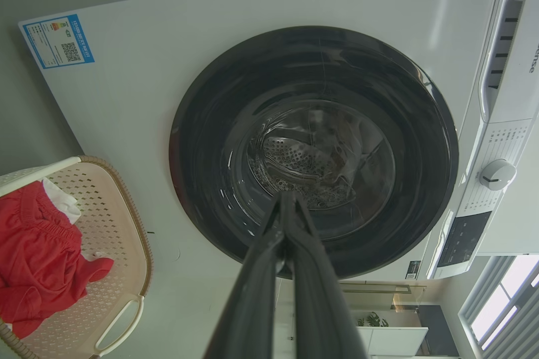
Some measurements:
Operator: I'm about to grab the dial at (x=497, y=175). How wide is it in m?
Robot: around 0.050 meters
Operator: What's the range from the camera to the dial at (x=497, y=175) in m?
Robot: around 0.404 meters
